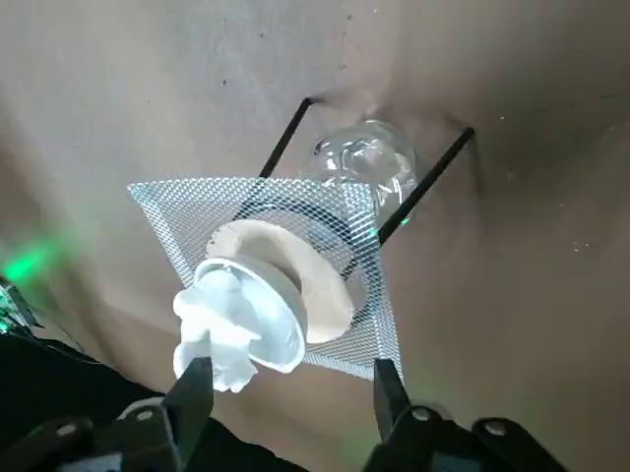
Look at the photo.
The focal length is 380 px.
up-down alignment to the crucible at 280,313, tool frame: up by 2.2 centimetres
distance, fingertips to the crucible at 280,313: 2.4 centimetres
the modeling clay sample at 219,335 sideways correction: left by 3.1 centimetres
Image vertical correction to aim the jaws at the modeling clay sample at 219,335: up
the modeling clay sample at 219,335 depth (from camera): 15.4 centimetres
